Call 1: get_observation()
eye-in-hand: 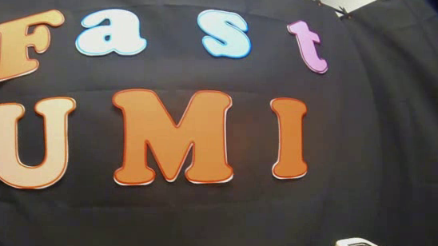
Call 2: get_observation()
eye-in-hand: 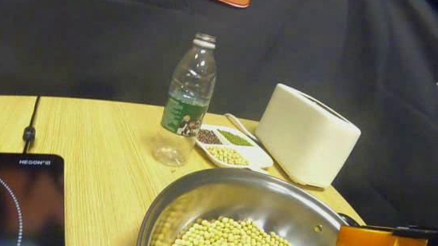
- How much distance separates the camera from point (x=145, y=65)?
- About 654 mm
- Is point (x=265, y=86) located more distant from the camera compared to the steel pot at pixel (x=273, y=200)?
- Yes
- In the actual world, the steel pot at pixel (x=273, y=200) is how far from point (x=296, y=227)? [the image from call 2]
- About 51 mm
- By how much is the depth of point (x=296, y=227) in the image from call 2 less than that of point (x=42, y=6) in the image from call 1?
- 422 mm
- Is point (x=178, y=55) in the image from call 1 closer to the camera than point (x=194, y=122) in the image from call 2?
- No
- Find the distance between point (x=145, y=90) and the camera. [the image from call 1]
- About 754 mm
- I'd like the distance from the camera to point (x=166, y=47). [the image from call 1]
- About 821 mm
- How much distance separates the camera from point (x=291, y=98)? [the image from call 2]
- About 551 mm
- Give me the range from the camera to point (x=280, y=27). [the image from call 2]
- About 802 mm
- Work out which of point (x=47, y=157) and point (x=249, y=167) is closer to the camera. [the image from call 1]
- Point (x=47, y=157)
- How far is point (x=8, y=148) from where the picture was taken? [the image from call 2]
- About 273 mm
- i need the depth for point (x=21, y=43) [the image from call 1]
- About 663 mm
